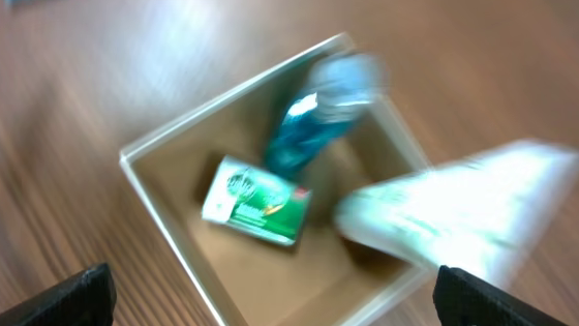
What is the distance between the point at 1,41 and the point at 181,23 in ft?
0.60

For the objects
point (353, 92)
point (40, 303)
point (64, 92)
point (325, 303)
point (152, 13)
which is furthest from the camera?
point (152, 13)

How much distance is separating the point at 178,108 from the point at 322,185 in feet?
0.56

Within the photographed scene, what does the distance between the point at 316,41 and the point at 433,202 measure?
271 millimetres

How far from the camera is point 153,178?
1.083 ft

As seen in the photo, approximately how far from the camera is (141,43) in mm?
357

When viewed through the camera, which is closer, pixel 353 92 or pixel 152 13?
pixel 353 92

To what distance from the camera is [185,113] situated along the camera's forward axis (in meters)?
0.35

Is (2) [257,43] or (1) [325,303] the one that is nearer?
(1) [325,303]

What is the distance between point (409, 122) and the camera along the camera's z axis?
1.270ft

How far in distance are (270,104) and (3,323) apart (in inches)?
11.82

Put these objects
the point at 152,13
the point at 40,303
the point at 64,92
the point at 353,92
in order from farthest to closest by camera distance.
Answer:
1. the point at 152,13
2. the point at 64,92
3. the point at 353,92
4. the point at 40,303

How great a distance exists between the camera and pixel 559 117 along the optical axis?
41.9cm

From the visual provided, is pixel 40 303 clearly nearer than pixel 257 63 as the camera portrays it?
Yes

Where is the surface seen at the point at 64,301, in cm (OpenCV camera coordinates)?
(-4.9, 3.0, 7.1)

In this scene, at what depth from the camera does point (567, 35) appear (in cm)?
44.3

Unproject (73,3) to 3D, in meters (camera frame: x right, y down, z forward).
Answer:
(-0.235, -0.173, 0.354)

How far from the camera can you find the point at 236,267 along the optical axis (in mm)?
328

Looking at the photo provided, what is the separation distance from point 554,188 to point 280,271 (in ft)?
1.11

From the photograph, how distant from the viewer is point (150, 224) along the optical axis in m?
0.32

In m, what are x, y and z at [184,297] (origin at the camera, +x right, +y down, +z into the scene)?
(-0.099, 0.127, 0.316)

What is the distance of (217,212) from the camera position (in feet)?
1.00

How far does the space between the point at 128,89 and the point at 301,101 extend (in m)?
0.22
